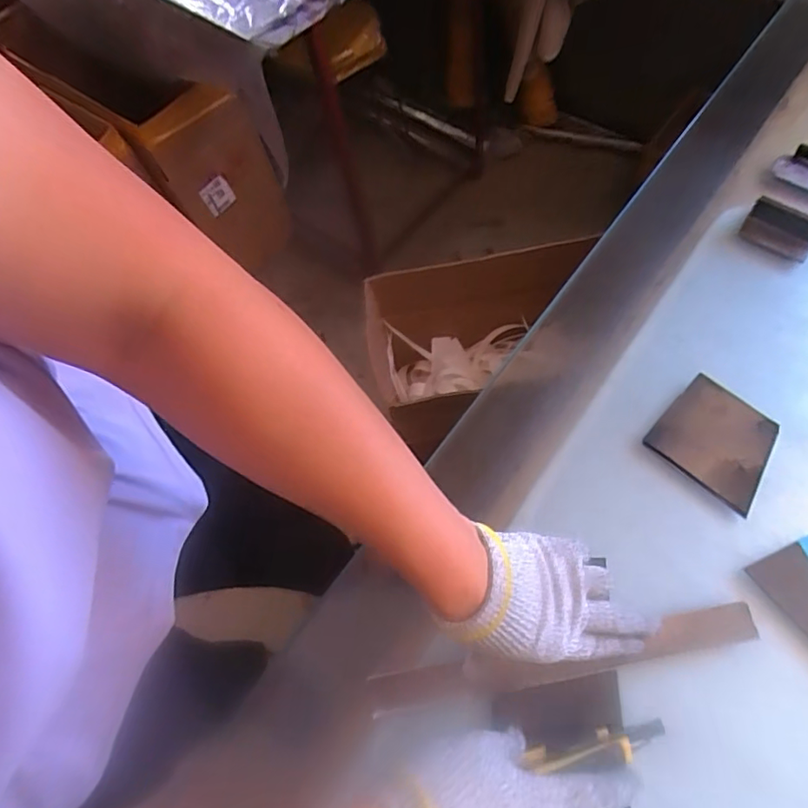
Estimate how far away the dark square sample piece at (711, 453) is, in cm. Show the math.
Edge pixels: (664, 411), (760, 482)
Actual size ≈ 10.7 cm
Apparent size = √((760 - 664)² + (482 - 411)²) = 119 px
Focal length ≈ 540 px
Depth = focal length · actual size / apparent size = 540 · 10.7 / 119 = 48.6 cm
